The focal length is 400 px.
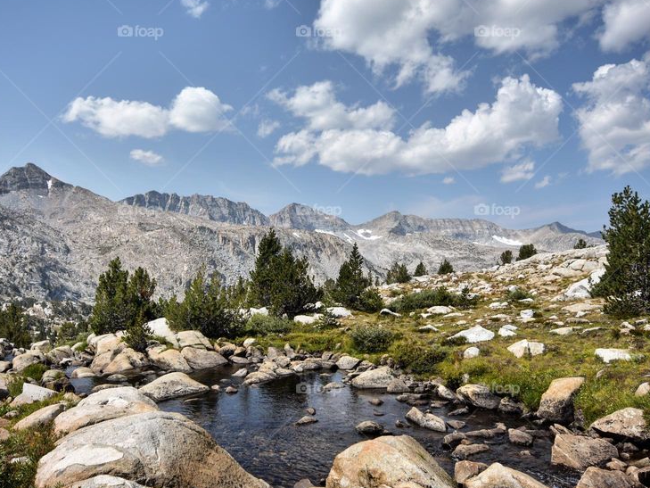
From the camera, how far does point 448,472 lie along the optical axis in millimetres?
17411

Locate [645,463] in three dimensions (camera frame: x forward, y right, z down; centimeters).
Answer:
(1707, 1275, 879)

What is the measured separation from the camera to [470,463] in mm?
16800

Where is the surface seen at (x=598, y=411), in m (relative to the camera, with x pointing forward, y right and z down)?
(21.63, 13.97, 8.61)

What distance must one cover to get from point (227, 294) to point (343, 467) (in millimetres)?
51063

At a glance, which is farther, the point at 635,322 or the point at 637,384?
the point at 635,322

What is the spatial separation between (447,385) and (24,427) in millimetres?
25721

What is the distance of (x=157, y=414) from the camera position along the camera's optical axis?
41.7ft

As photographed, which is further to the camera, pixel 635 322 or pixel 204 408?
pixel 635 322

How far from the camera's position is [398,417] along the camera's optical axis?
24916 mm

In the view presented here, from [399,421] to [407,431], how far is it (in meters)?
1.15

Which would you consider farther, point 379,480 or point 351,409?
point 351,409

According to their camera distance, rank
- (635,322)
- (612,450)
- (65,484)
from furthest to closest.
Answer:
(635,322) > (612,450) > (65,484)

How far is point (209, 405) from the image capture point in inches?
1097

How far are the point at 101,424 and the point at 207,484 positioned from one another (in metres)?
4.14

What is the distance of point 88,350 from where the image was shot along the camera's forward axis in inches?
2076

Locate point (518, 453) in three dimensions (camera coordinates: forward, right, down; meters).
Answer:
(19.36, 8.89, 9.72)

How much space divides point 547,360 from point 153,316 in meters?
55.5

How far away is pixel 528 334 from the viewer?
35728 millimetres

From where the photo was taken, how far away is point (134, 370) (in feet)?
131

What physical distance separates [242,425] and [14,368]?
32376 mm

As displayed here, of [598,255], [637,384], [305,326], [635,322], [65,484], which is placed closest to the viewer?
[65,484]

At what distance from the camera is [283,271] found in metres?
65.1
